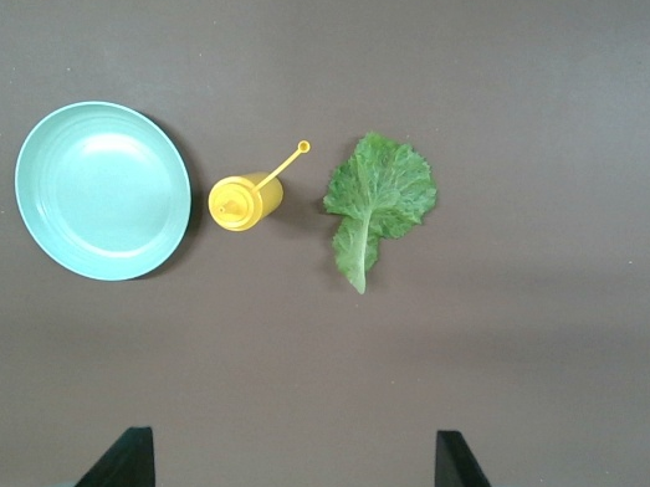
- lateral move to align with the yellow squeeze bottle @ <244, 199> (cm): 6 to the left
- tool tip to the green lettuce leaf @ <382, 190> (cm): 40
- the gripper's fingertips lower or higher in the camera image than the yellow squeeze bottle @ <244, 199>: lower
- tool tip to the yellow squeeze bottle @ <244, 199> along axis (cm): 25
